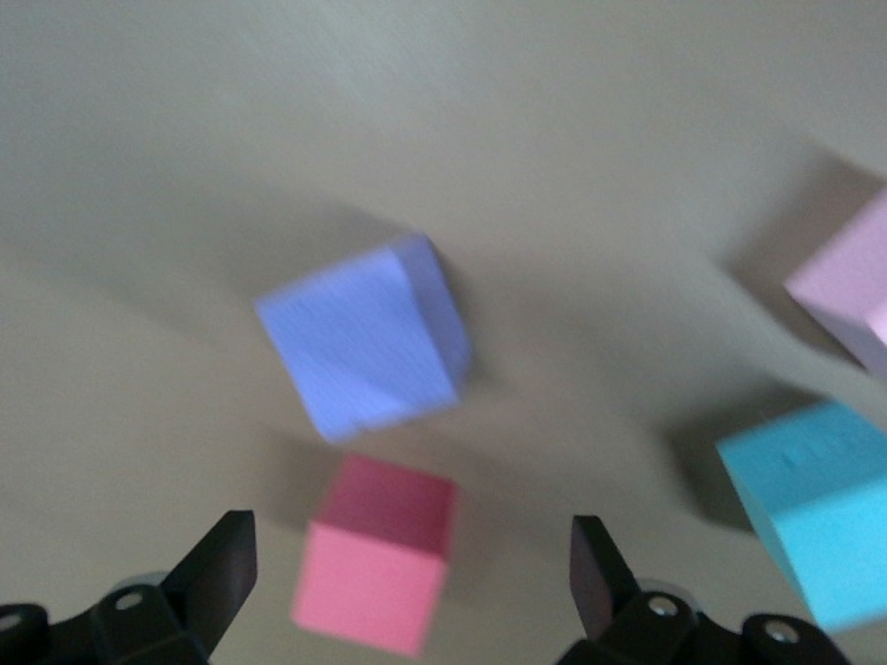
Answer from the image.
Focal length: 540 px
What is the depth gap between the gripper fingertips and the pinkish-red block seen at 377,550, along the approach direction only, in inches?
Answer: 2.6 in
